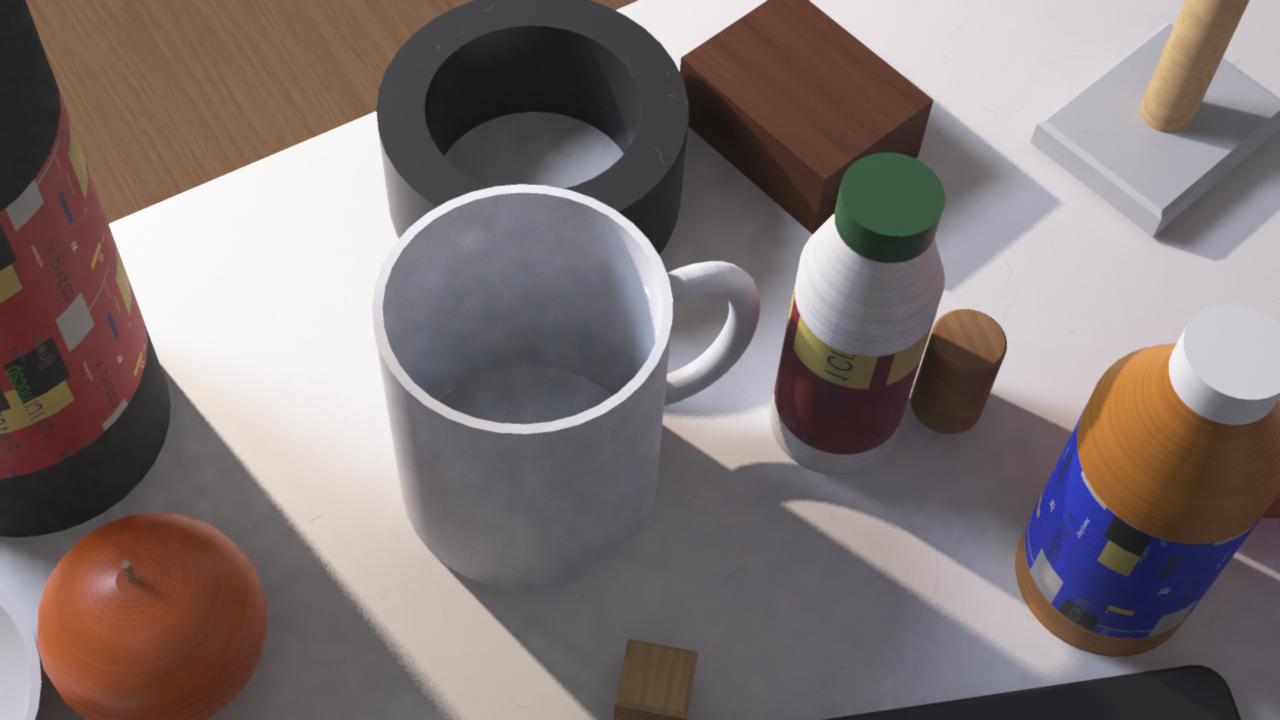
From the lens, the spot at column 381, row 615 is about 55.8 cm away.
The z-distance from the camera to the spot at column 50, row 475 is 54.2 cm.
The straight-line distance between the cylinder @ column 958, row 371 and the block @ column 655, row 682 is 14.3 cm.
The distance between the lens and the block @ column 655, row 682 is 52.6 cm.
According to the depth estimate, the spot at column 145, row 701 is 49.4 cm from the camera.
